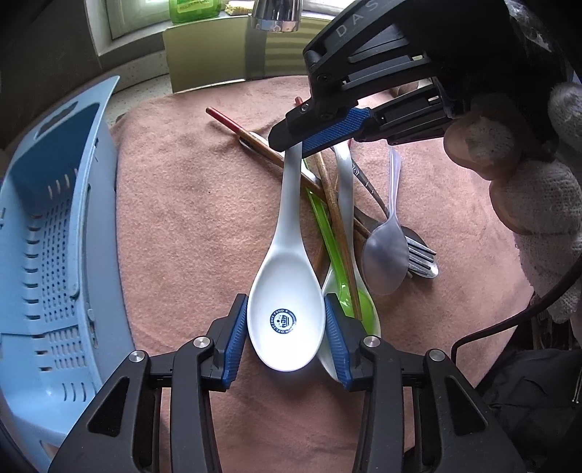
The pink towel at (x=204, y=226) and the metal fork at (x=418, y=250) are 0.159 m apart.
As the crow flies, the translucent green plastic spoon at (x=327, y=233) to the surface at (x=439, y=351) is 0.099 m.
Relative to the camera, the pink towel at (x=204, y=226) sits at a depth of 0.149 m.
